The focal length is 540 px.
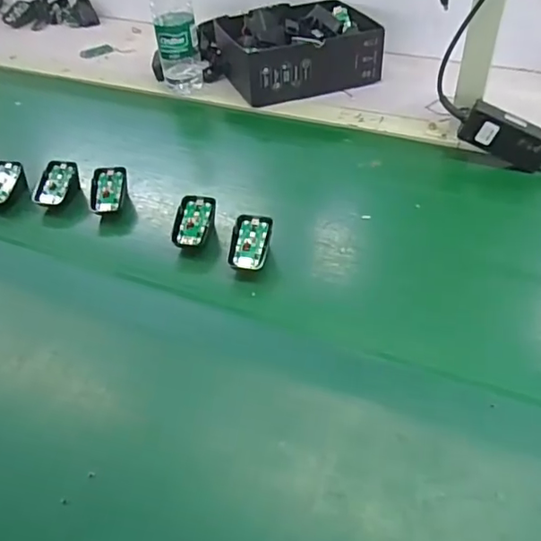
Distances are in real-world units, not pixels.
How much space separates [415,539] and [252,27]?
799 millimetres

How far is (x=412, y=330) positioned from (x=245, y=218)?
0.226m

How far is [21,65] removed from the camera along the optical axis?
42.36 inches

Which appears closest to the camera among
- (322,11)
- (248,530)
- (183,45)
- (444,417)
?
(248,530)

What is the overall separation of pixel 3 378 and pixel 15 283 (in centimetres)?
14.4

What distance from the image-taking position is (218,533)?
0.420 meters

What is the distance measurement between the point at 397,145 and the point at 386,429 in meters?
0.471

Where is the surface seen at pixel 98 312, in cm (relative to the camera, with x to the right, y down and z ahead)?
(-18.9, 4.5, 59.5)

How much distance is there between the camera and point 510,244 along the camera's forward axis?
70.0 centimetres

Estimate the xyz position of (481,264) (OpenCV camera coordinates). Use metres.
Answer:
(0.249, -0.007, 0.638)

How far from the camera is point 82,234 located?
2.302 ft

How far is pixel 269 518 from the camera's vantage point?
42.5cm

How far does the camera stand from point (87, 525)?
0.436 meters

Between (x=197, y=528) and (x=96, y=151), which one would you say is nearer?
(x=197, y=528)

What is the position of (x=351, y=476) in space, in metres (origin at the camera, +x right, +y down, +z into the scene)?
(0.066, 0.168, 0.444)

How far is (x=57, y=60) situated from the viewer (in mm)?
1072

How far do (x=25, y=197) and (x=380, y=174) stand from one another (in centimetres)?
49.5

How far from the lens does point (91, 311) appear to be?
0.597 metres

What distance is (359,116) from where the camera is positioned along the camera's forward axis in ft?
2.779

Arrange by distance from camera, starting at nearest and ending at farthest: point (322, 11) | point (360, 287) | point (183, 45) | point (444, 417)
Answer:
point (444, 417) → point (360, 287) → point (183, 45) → point (322, 11)

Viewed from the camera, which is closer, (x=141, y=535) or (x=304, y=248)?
(x=141, y=535)

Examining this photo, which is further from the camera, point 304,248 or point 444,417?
point 304,248

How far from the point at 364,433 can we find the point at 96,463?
0.233 metres
